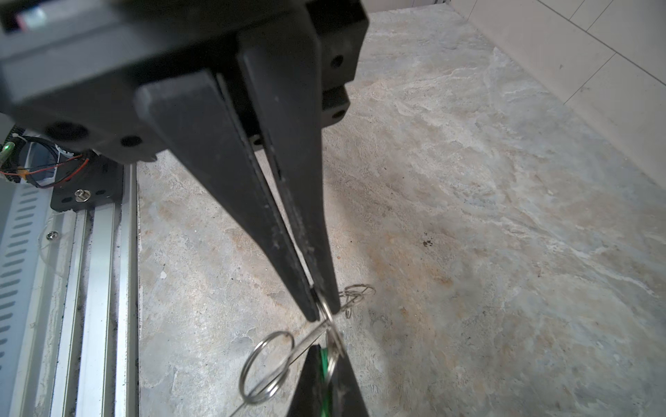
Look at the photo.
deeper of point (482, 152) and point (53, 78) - point (482, 152)
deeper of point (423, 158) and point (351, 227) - point (423, 158)
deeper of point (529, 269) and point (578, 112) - point (578, 112)
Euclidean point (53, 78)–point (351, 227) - 26.2 cm
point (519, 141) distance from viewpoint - 37.4 cm
